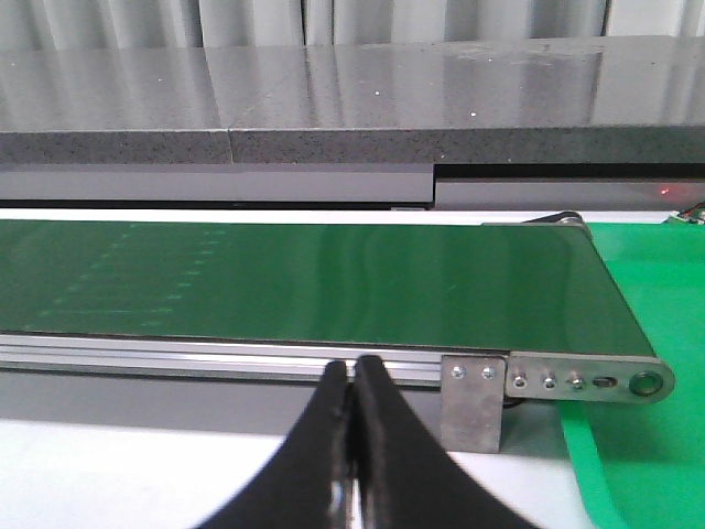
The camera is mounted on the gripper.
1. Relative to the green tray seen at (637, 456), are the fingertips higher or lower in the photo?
Higher.
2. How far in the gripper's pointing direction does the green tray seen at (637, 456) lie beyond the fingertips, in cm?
14.9cm.
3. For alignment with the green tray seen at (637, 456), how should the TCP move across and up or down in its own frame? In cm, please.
Right: 15.6cm; down: 14.3cm.
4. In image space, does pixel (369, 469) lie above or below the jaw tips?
Below.
